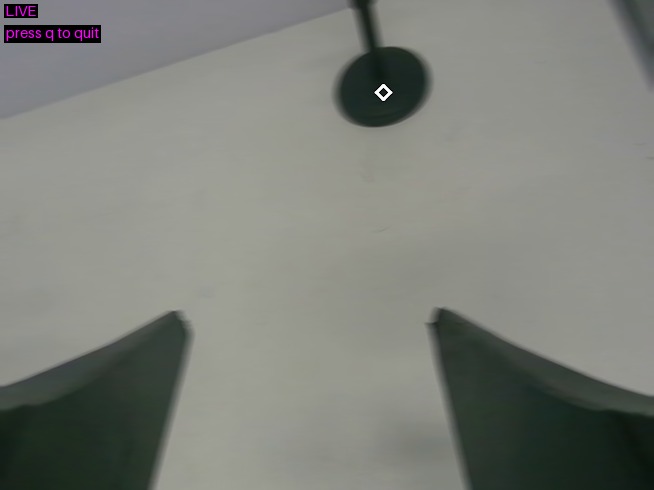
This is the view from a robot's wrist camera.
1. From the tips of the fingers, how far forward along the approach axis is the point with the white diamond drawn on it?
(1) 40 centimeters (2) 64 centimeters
1
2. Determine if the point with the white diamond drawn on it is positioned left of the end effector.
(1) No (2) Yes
1
